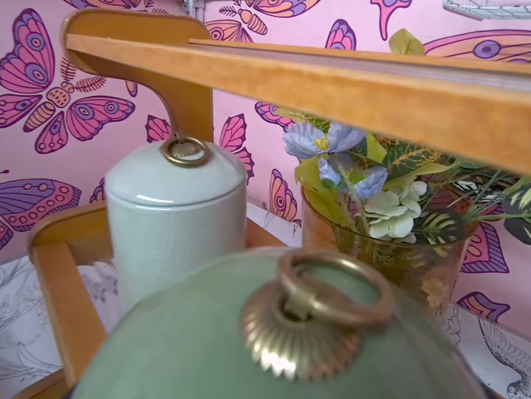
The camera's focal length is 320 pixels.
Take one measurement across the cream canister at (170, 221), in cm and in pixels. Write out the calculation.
Physical size ≈ 6.9 cm
Edge pixels: (110, 230), (245, 211)
Size in pixels = sqrt((245 - 110)^2 + (230 - 211)^2) = 136 px
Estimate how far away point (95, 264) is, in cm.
22.3
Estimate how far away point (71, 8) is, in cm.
50.7
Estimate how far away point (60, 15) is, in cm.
49.8
